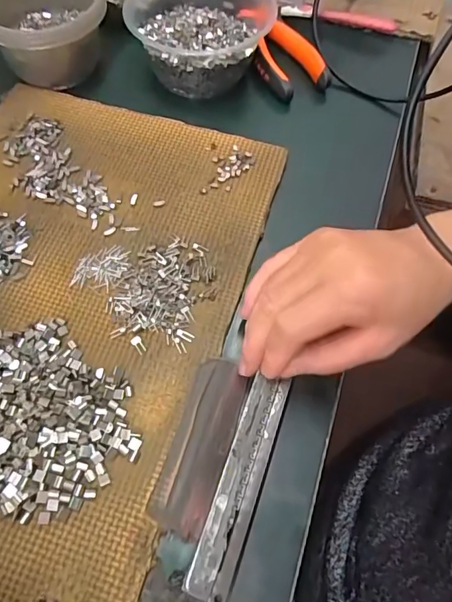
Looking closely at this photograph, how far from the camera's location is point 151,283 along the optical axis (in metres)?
0.323

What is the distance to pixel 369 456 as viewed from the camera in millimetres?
374

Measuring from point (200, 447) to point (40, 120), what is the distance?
314mm

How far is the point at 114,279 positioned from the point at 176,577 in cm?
19.3

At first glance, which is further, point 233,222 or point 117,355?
point 233,222

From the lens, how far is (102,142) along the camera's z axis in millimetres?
389

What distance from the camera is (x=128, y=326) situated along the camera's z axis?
12.22 inches

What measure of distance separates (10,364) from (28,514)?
9.0 centimetres

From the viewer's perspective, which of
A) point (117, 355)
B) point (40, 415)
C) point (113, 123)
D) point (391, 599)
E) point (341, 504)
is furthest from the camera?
point (113, 123)

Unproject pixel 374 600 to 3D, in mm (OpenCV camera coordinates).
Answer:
(76, 155, 243)

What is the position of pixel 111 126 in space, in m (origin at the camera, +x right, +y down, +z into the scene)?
(-0.104, -0.159, 0.399)

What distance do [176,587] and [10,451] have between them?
0.122 m

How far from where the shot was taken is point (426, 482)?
11.33 inches

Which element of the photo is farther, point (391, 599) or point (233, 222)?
point (233, 222)

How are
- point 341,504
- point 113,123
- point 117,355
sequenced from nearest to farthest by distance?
point 117,355
point 341,504
point 113,123

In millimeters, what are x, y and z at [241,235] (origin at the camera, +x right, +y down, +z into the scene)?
(11, -51, 354)

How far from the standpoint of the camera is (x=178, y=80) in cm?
40.9

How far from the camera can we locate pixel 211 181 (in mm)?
375

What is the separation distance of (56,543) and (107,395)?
0.086m

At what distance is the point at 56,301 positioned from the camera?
31.8 centimetres

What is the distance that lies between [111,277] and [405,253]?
0.197 m

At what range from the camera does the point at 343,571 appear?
32.2 centimetres

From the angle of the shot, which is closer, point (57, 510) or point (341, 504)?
point (57, 510)
